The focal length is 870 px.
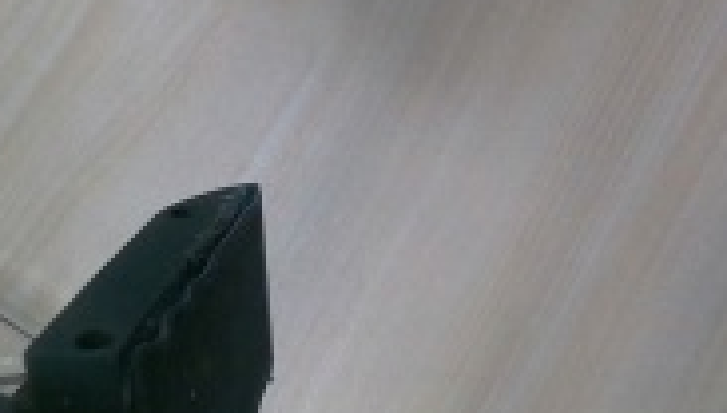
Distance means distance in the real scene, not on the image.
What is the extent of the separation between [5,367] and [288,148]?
0.291 ft

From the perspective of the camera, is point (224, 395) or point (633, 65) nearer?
point (224, 395)

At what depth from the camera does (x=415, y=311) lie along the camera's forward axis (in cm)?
22.1

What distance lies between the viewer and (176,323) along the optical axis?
0.261 feet

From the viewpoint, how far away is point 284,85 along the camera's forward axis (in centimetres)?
23.2

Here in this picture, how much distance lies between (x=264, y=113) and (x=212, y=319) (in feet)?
0.49

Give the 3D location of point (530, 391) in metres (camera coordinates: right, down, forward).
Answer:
(0.042, 0.047, 0.215)

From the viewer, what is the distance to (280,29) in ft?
0.77

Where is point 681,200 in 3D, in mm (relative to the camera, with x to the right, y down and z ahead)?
(83, -2, 218)

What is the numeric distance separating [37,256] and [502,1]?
13.8 cm

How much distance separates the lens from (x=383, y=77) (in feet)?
0.76

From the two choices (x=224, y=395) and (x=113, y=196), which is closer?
(x=224, y=395)

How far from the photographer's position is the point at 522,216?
22.1cm

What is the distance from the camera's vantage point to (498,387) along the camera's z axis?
0.22 metres

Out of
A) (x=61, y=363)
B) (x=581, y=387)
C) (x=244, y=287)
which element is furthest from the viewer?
(x=581, y=387)

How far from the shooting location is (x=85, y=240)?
23.1 cm

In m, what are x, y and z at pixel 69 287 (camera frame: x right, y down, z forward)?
(-0.074, 0.021, 0.230)

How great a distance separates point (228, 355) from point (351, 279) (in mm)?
133

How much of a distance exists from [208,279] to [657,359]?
15.8cm

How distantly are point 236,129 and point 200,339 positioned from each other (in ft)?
0.50

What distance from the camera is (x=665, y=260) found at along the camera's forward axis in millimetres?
216

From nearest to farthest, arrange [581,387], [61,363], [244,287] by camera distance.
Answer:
[61,363]
[244,287]
[581,387]

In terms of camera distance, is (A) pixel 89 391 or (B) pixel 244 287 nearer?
(A) pixel 89 391
